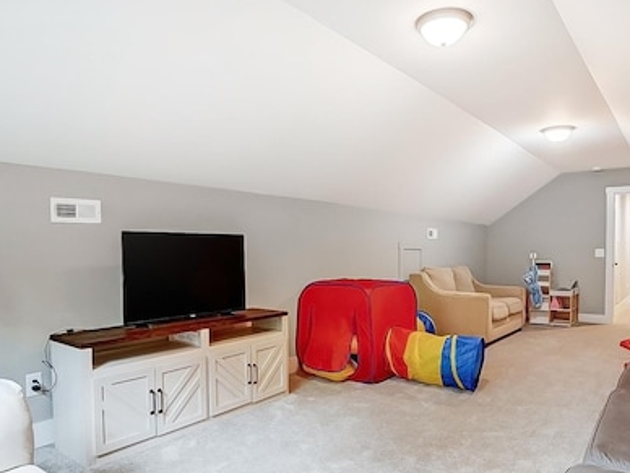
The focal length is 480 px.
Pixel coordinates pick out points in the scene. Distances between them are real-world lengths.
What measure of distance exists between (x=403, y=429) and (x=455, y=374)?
3.02ft

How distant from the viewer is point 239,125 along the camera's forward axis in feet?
10.9

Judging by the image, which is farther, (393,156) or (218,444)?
(393,156)

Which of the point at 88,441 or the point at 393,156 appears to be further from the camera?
the point at 393,156

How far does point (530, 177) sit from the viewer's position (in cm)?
707

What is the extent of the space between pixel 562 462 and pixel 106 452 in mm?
2571

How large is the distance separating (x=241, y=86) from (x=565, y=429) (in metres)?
3.00

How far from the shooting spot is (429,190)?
5.78m

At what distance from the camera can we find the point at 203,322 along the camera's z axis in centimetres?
331

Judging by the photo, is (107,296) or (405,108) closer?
(107,296)

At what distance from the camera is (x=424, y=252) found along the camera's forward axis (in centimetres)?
655

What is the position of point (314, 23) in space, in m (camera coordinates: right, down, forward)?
(0.00, -1.14, 2.66)

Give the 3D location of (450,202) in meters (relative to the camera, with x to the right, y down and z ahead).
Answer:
(1.85, -0.45, 6.48)

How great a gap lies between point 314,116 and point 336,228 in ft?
5.76

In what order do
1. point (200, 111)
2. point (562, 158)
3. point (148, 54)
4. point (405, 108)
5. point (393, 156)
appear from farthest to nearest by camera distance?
point (562, 158)
point (393, 156)
point (405, 108)
point (200, 111)
point (148, 54)

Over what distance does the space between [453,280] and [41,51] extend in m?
5.44

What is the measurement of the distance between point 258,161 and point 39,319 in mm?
1873

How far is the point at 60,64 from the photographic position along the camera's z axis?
2397mm

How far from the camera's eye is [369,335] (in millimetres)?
4071

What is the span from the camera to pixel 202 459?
8.68 ft

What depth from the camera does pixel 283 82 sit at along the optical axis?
305 cm

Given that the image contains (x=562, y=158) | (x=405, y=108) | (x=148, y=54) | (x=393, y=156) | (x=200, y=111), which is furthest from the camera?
(x=562, y=158)

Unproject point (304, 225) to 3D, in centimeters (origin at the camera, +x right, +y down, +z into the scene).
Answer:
(-10, -10, 471)
